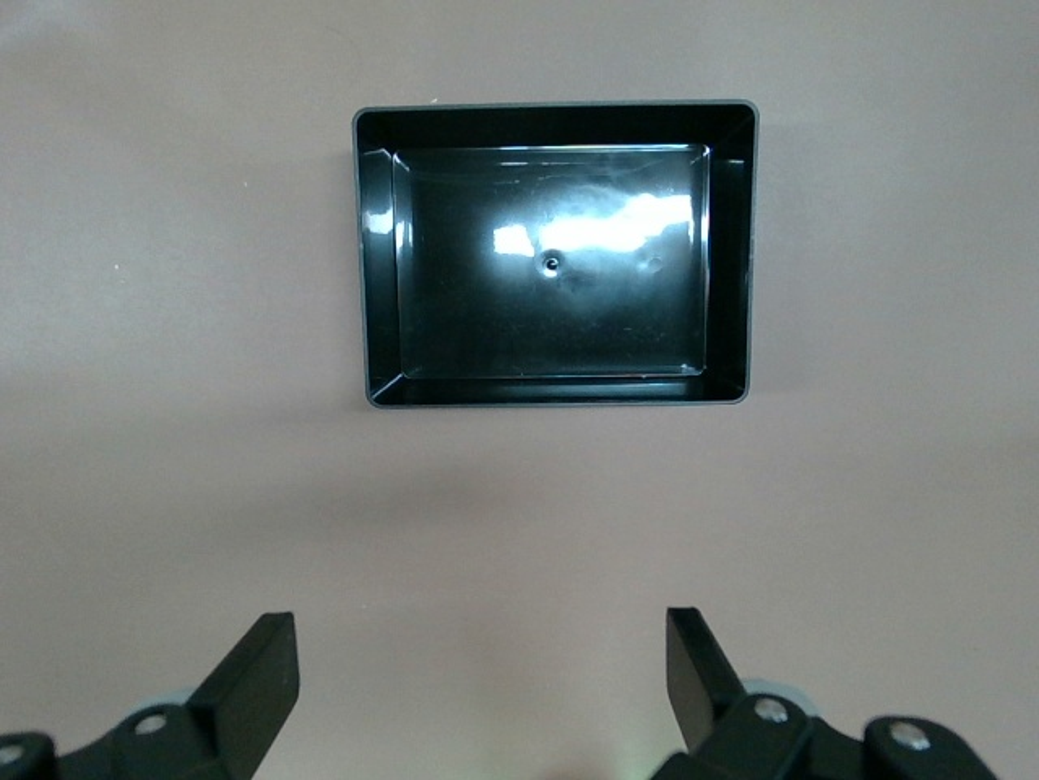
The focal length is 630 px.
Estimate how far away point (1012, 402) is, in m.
0.615
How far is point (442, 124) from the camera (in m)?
0.533
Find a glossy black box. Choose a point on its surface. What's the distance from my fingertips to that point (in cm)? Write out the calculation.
Where the fingertips would meet: at (482, 621), depth ≈ 16.4 cm
Glossy black box: at (557, 251), depth ≈ 60.2 cm
Ahead = object depth - fingertip depth = 60.2 - 16.4 = 43.8 cm
Right of the fingertips ≈ 4.3 cm
Down from the fingertips ≈ -19.5 cm
Distance = √(ahead² + right² + down²) = √(43.8² + 4.3² + (-19.5)²) = 48.1 cm
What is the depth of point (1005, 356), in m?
0.608
